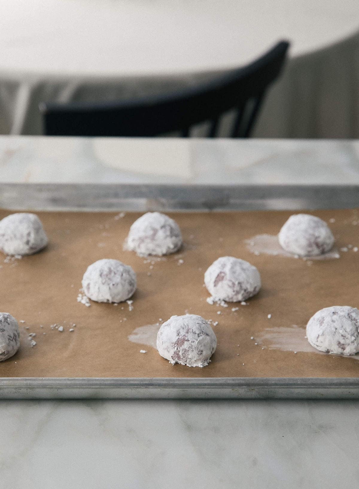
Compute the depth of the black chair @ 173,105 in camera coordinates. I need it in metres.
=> 1.59 metres.
